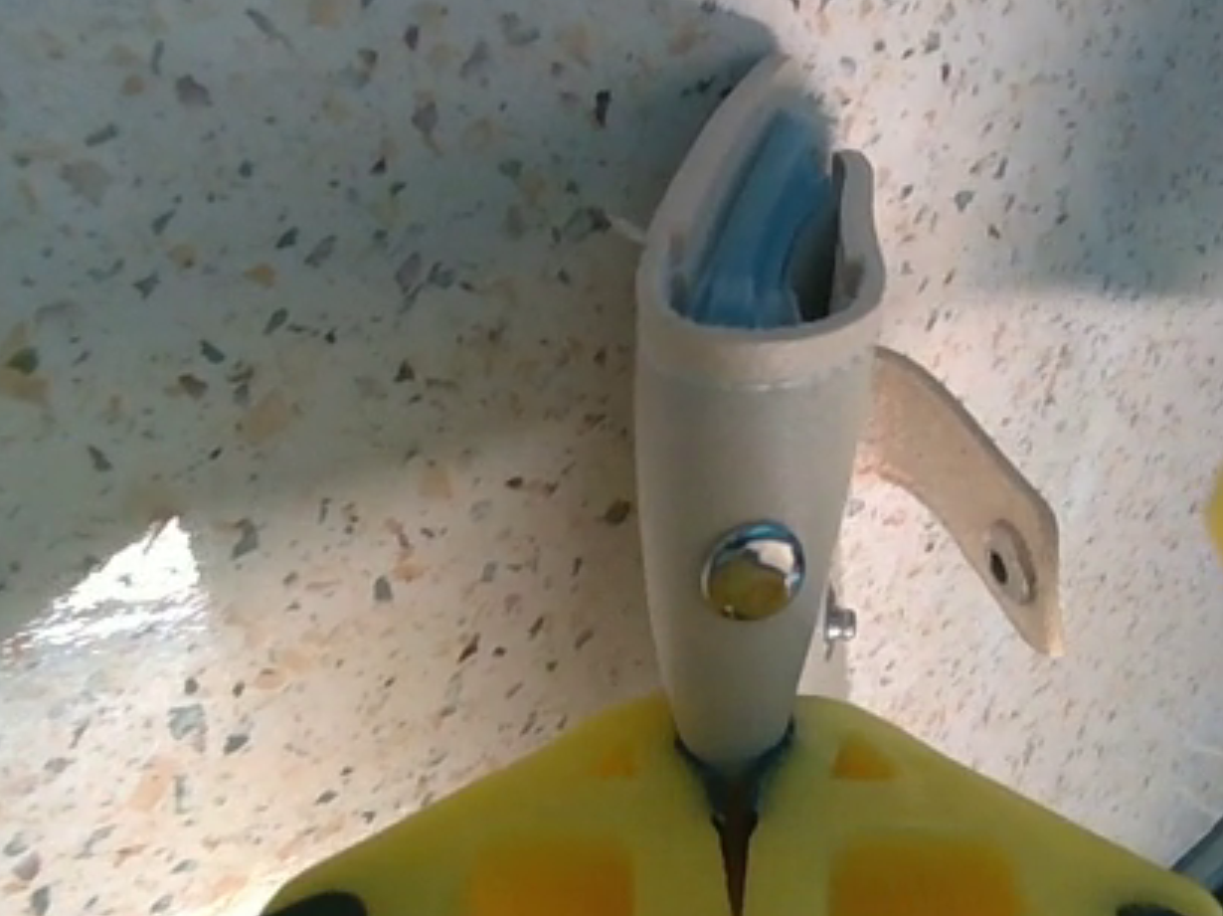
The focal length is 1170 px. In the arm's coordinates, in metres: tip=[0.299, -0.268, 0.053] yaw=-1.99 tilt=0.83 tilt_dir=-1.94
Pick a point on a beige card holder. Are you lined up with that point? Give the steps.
Beige card holder: pixel (753, 413)
Going straight down, the gripper lands at: (436, 561)
Gap right in the image ≈ -0.006 m (measured in the arm's xy plane; from this camera angle, the point appears right of the landing spot)
Gap up in the image ≈ 0.038 m
Image right, in the arm's axes = (cos(yaw), sin(yaw)) = (cos(-1.99), sin(-1.99)) = (-0.407, -0.913)
Image up, in the arm's axes = (-sin(yaw), cos(yaw)) = (0.913, -0.407)
Move = gap right * image right + gap up * image up = -0.006 * (-0.407, -0.913) + 0.038 * (0.913, -0.407) = (0.037, -0.010) m
New position = tip + move = (0.299, -0.268) + (0.037, -0.010) = (0.336, -0.278) m
Length of the move = sqrt(0.037^2 + (-0.010)^2) = 0.038 m
Lined up (within 0.02 m)? 0.038 >= 0.02, so no
